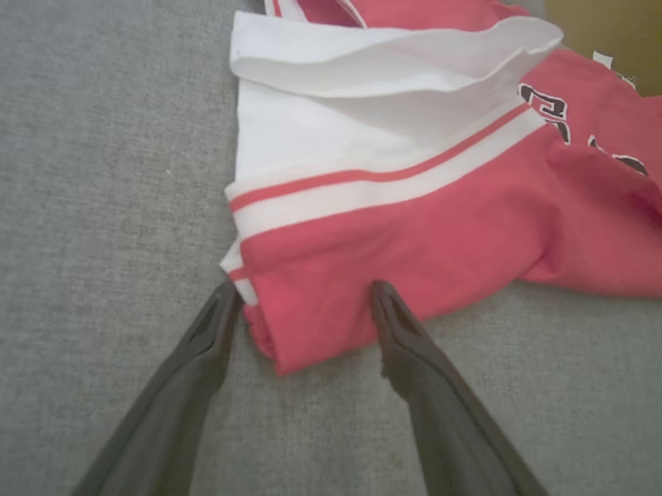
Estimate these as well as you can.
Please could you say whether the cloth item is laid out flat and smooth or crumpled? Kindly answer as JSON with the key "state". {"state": "crumpled"}
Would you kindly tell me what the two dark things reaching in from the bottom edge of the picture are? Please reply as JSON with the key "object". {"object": "gripper fingers"}
Next, the distance between the point at (412, 233) and point (20, 216). (Unit: metres) Round it. about 0.12 metres
which one is more distant point (292, 415) or the point at (412, 233) the point at (412, 233)
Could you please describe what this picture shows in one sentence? A red and white piece of clothing with dark, white-edged markings lies crumpled on a grey fabric-like surface, with two dark gripper fingers reaching in from the bottom.
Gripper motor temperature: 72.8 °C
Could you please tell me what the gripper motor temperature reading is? The gripper motor temperature is 72.8 °C.
